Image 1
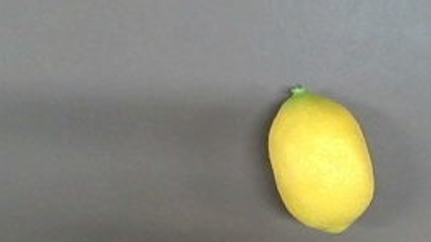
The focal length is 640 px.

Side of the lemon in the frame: right.
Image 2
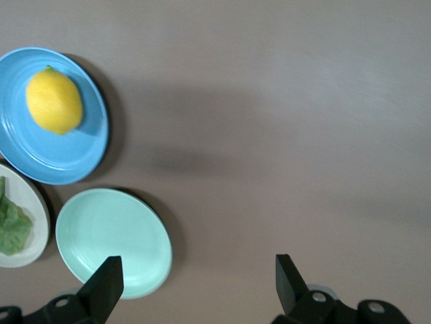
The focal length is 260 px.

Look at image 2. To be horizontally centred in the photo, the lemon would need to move right.
